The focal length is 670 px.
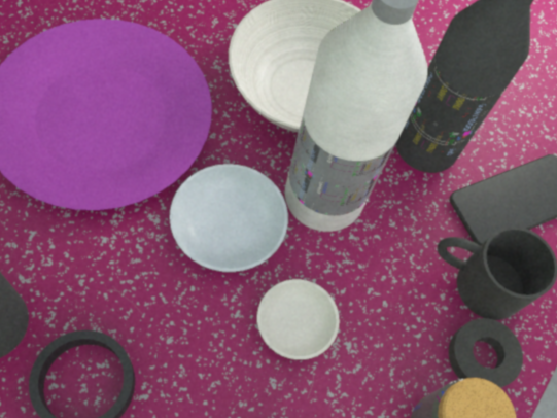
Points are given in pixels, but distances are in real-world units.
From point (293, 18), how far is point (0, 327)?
1.543ft

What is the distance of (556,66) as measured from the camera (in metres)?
0.84

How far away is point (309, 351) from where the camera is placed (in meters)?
0.65

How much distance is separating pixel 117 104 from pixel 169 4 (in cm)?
15.9

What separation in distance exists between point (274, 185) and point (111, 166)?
0.18m

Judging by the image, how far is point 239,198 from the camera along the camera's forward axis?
719mm

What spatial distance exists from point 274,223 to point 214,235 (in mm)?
64

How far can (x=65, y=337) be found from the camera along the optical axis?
2.033ft

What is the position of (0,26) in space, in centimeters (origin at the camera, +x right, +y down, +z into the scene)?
(-32.8, -21.6, 78.9)

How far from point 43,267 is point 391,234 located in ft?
1.19

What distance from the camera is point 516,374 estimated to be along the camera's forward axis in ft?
2.14

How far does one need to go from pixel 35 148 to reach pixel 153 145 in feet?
0.41

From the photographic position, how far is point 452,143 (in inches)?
27.67

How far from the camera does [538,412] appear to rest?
158.9 cm

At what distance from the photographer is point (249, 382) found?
2.108ft

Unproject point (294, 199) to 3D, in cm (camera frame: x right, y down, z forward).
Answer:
(1.7, -1.0, 69.4)

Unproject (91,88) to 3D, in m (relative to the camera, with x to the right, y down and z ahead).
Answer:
(-0.213, -0.137, 0.760)

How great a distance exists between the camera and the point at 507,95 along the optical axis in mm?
818
